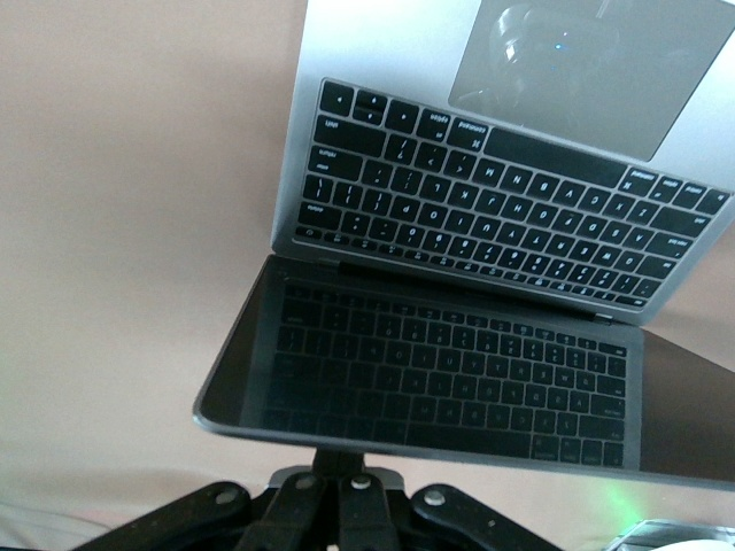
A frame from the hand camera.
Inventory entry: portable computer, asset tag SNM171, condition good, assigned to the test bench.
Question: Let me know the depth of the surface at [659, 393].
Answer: 275mm.

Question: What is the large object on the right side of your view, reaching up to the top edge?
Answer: It is an open laptop, seen upside down.

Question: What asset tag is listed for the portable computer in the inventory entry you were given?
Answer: The asset tag listed is SNM171.

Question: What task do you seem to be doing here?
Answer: Possibly opening or closing a laptop

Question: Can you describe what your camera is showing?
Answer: An open silver laptop with black keys sits upside down on a pale surface, its dark glossy screen reflecting the keyboard, with black gripper parts at the bottom edge and a green glow at the lower right.

